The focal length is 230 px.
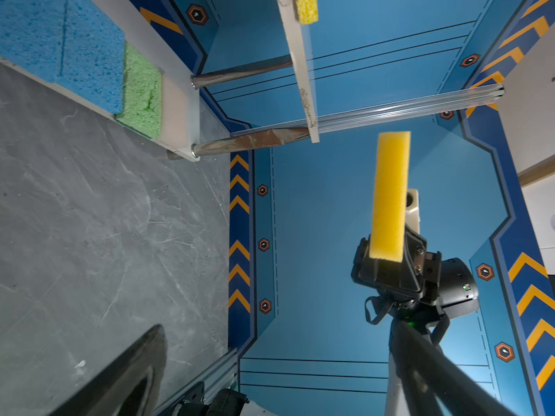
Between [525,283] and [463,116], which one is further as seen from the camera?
[463,116]

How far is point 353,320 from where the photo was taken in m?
0.743

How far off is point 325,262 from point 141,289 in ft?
1.807

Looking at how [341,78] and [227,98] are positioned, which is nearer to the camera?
[341,78]

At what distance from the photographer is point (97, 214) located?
37.2 cm

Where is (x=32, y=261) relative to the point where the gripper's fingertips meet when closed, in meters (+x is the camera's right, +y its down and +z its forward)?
(-0.299, 0.012, 0.194)

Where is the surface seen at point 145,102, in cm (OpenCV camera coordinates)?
(-21.3, -16.0, 37.9)

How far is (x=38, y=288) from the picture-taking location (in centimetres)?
29.3

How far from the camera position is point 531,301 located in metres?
0.639

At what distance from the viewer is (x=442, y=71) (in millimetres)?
691

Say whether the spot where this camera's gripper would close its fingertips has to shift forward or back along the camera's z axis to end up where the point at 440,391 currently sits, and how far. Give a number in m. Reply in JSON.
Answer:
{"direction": "back", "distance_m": 0.025}

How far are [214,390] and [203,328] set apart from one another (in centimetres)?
17.0

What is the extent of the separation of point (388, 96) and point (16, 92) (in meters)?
0.886

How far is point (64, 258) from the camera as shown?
0.324 meters

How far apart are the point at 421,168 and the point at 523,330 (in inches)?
19.57

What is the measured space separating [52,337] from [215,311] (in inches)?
16.65

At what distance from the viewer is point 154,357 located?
0.281 feet

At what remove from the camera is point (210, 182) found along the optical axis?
0.721 metres

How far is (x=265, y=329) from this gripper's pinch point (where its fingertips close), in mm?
781

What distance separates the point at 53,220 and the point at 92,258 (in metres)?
0.075

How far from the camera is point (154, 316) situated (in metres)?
0.467

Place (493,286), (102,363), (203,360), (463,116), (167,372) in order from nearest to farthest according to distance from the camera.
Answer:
(102,363) < (167,372) < (203,360) < (493,286) < (463,116)

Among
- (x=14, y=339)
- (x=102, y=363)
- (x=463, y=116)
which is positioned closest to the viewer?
(x=14, y=339)

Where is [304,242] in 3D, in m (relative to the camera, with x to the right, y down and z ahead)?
(0.094, 0.115, 0.831)

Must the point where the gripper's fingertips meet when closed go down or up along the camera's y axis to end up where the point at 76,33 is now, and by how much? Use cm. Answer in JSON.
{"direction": "up", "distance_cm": 24.5}

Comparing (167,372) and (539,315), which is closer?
(167,372)

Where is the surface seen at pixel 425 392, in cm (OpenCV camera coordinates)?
(5.1, 5.9, 8.0)
